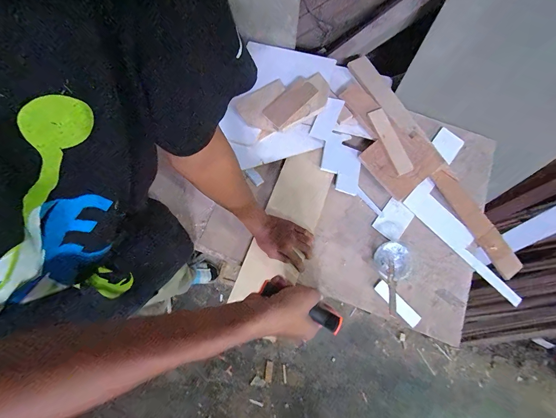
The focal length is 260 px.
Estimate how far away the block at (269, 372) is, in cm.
131.3
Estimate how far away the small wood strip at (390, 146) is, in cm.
66.1
